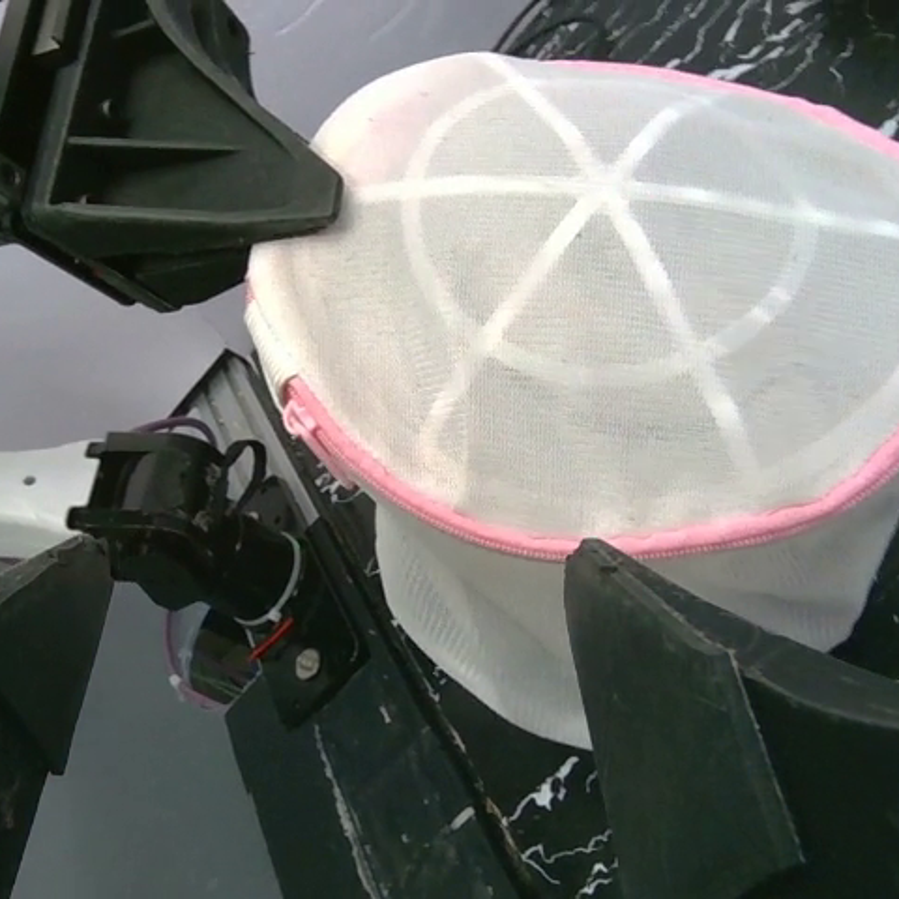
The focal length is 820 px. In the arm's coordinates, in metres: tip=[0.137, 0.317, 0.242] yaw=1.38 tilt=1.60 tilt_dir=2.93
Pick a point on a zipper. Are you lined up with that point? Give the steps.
Zipper: at (309, 431)
Where the gripper would land if it went straight down: (800, 832)
Error right in the picture ~ -0.009 m
Error up in the picture ~ 0.038 m
Picture right, in the arm's axes = (cos(yaw), sin(yaw)) = (cos(1.38), sin(1.38)) = (0.190, 0.982)
Picture up, in the arm's axes = (-sin(yaw), cos(yaw)) = (-0.982, 0.190)
Move = error right * picture right + error up * picture up = -0.009 * (0.190, 0.982) + 0.038 * (-0.982, 0.190) = (-0.039, -0.002) m
Goal = tip + move = (0.137, 0.317) + (-0.039, -0.002) = (0.098, 0.315) m
Length of the move = sqrt((-0.039)**2 + (-0.002)**2) = 0.039 m
Lined up (within 0.02 m)? 0.039 >= 0.02, so no
